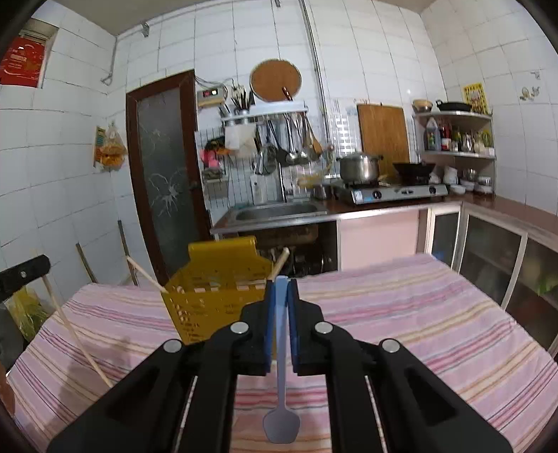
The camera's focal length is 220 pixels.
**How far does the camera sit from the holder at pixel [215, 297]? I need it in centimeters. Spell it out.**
Twenty-five centimetres.

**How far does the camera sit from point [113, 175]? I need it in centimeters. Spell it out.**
One hundred forty-six centimetres.

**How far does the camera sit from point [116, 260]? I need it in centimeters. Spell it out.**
One hundred forty-seven centimetres.

